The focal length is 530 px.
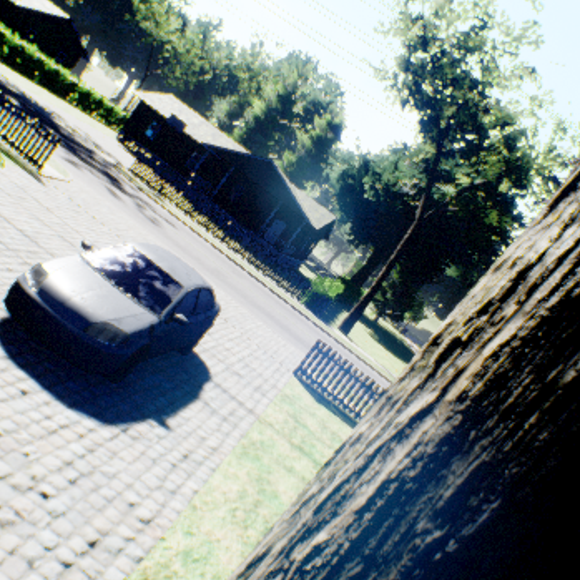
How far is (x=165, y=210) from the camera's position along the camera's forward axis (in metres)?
29.1

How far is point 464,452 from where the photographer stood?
1.30 m

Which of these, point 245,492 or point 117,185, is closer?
point 245,492

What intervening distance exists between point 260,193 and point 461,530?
48204 mm

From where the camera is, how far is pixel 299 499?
1.68 meters

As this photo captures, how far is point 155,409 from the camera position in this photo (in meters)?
8.17

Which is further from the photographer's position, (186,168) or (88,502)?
(186,168)

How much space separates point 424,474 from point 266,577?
1.87ft

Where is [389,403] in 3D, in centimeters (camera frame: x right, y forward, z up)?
(30, 158, -34)

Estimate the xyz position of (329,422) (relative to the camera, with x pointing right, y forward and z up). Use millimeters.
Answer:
(1051, 13700, -3394)

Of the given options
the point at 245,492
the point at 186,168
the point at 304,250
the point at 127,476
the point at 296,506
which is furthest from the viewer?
the point at 304,250

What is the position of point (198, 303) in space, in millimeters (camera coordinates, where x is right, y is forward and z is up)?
(-1659, 9865, -238)

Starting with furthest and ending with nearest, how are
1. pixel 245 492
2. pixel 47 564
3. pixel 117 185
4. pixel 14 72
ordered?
pixel 14 72
pixel 117 185
pixel 245 492
pixel 47 564

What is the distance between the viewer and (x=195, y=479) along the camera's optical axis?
718cm

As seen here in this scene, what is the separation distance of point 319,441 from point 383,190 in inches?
1631

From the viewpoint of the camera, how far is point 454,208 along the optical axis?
32.2 metres

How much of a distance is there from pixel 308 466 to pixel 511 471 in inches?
371

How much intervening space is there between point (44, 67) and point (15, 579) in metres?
52.0

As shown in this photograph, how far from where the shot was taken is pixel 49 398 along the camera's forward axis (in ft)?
21.8

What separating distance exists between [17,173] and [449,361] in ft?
53.3

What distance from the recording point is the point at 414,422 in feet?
4.60

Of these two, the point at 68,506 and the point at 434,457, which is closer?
the point at 434,457

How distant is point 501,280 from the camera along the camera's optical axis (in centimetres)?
151
